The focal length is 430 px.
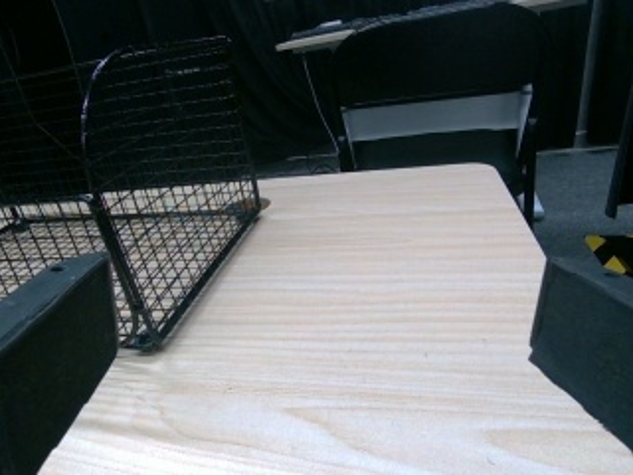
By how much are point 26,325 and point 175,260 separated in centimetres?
31.1

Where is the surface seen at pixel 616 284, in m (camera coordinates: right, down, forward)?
(0.048, 0.008, 0.073)

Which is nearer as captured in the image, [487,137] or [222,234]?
[222,234]

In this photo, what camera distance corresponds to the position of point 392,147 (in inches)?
56.30

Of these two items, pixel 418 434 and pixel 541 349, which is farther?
pixel 418 434

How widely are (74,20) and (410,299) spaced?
2.100m

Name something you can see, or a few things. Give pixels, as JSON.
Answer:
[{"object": "basket", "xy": [163, 179]}]

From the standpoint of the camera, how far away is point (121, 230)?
44.4cm

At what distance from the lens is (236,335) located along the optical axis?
26.4 centimetres

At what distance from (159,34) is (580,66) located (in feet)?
6.573

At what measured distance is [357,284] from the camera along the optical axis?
0.298 meters

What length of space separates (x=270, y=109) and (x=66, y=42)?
0.991m

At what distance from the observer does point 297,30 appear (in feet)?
6.812

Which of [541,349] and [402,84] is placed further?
[402,84]

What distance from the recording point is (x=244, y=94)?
2.250 metres

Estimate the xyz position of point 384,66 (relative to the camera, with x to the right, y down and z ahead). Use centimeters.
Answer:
(14.2, -36.0, 91.7)

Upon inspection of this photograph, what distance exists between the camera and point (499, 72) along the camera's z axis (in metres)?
0.915

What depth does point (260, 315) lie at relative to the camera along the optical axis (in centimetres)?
27.9
